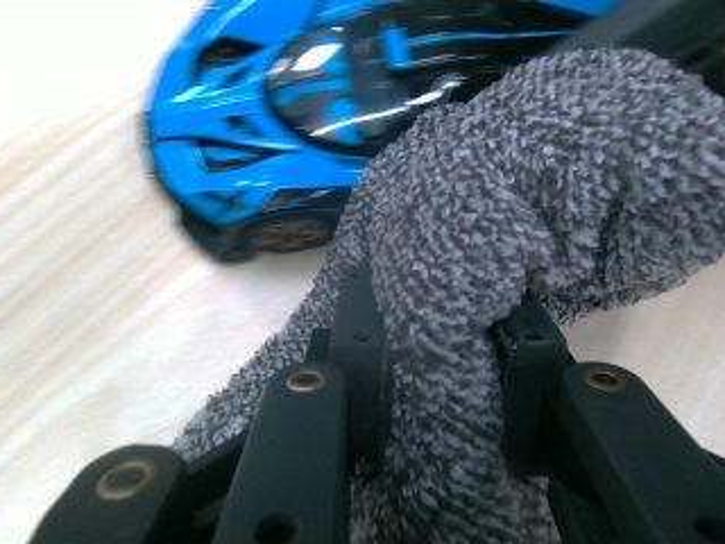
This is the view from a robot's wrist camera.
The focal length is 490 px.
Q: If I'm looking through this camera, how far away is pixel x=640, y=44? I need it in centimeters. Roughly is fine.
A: 8 cm.
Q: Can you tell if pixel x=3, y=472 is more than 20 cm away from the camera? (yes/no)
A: No.
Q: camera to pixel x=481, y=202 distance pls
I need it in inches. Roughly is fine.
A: 3 in.
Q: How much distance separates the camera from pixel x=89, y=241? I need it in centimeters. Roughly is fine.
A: 13 cm.
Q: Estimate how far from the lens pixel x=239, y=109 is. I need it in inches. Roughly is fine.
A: 5 in.
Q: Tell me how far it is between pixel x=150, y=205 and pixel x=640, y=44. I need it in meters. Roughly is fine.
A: 0.12 m.
